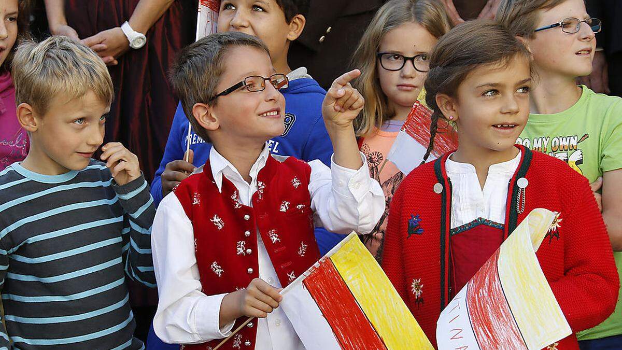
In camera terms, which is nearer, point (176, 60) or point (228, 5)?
point (176, 60)

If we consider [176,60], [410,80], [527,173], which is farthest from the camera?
[410,80]

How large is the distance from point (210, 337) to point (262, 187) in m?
0.57

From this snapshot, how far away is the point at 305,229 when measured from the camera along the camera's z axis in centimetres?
449

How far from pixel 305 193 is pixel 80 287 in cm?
83

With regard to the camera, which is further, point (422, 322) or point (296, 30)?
point (296, 30)

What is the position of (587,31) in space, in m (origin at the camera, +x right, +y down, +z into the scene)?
(1.05, -0.54, 5.41)

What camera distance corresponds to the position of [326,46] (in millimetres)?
7156

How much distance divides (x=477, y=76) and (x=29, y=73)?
4.99 feet

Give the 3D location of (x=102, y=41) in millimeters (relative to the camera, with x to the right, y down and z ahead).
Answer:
(-1000, -638, 6812)

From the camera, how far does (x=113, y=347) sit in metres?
4.84

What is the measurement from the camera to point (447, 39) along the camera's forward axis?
184 inches

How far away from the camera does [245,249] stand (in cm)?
431

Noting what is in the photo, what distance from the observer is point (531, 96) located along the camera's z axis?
18.1ft

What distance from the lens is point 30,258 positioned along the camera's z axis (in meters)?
4.65

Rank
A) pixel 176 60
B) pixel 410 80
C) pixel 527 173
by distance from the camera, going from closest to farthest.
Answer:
pixel 527 173, pixel 176 60, pixel 410 80

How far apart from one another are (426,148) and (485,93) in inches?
30.7

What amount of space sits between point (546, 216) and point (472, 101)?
100 cm

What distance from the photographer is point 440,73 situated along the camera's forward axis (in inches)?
184

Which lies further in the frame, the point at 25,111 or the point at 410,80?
the point at 410,80

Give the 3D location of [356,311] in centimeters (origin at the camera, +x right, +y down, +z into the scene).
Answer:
(12, 36, 376)

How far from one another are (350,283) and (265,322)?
0.56 meters

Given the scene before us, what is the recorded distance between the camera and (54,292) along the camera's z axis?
4.70 m
